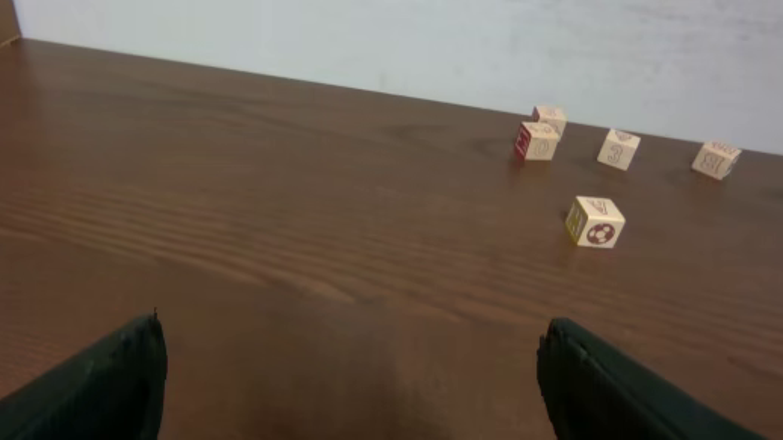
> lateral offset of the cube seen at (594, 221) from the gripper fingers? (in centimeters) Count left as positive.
-18.7
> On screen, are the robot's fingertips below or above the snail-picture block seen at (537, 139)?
Below
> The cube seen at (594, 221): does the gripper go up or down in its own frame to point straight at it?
down
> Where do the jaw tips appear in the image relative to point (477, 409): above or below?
Above
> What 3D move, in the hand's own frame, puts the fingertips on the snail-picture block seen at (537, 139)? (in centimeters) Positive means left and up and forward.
(-18.4, -11.9, 38.9)
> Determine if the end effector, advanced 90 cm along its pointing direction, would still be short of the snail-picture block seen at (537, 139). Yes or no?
No
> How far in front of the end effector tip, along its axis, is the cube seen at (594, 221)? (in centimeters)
25.5
